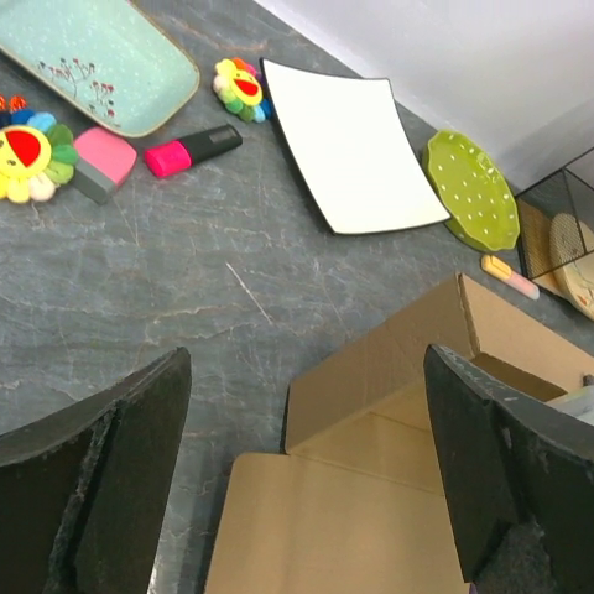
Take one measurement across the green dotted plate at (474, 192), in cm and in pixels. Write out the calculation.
Actual size ≈ 18.9 cm
Edge pixels: (447, 131), (496, 250)
Size in pixels = √((496 − 447)² + (250 − 131)²) = 129 px
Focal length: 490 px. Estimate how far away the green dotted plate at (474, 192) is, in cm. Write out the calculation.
Distance = focal length × actual size ÷ size in pixels = 490 × 18.9 ÷ 129 = 71.8 cm
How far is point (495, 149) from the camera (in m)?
0.796
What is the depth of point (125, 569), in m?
0.099
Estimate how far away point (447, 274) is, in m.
0.608
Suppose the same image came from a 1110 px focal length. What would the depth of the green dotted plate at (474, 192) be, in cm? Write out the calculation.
Distance = focal length × actual size ÷ size in pixels = 1110 × 18.9 ÷ 129 = 162.6 cm
